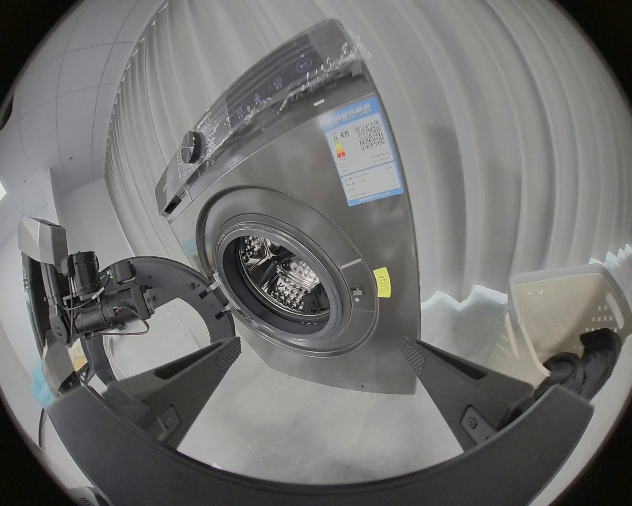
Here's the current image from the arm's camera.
How do the surface at 442,269 and the surface at 251,328 compare, which is closer to the camera? Reply in plain English.
The surface at 251,328 is nearer.
i need the depth for the surface at 373,99
[metres] Reply in plain English.
It's 0.135m away.
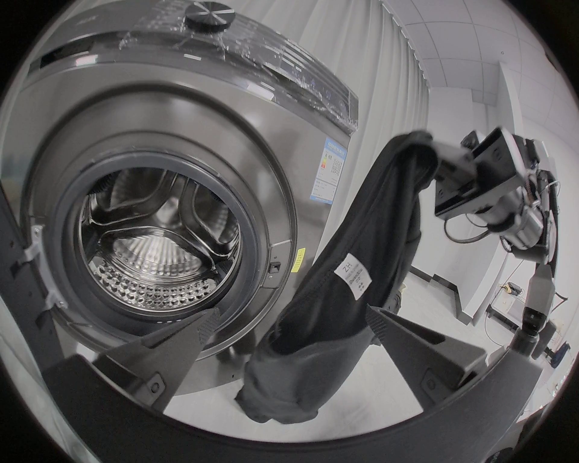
How do the surface at 256,306 and the surface at 192,140 compare, which is closer to the camera? Reply in plain English.
The surface at 192,140 is nearer.
i need the depth for the surface at 199,118
[metres] Reply in plain English.
It's 0.136m away.
